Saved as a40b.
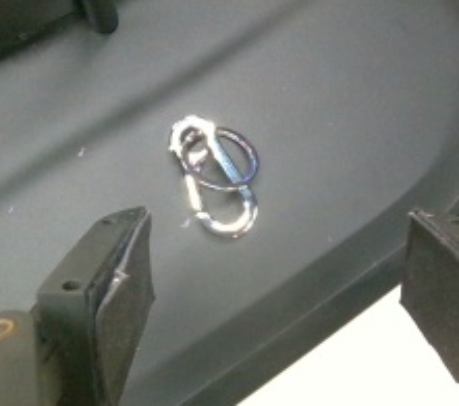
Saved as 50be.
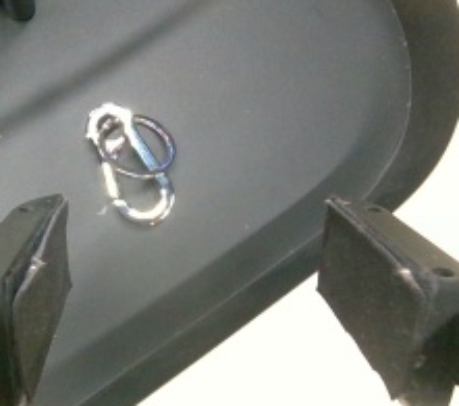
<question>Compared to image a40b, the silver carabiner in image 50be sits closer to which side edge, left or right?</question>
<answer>left</answer>
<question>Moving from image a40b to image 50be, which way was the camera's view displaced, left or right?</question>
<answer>right</answer>
